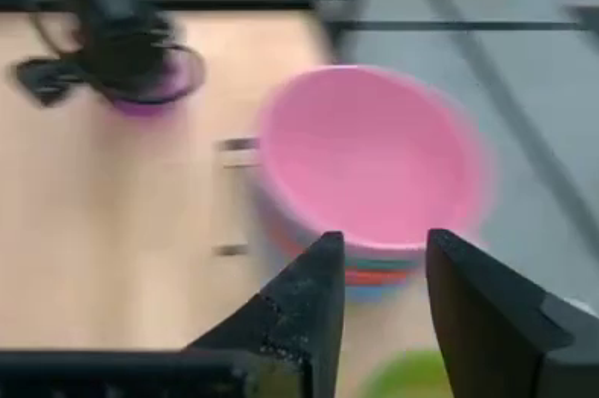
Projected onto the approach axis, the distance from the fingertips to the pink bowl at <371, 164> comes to 24.5 centimeters.
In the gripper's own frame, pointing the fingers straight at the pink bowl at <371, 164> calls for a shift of 1.6 centimeters to the right and 7.1 centimeters down.
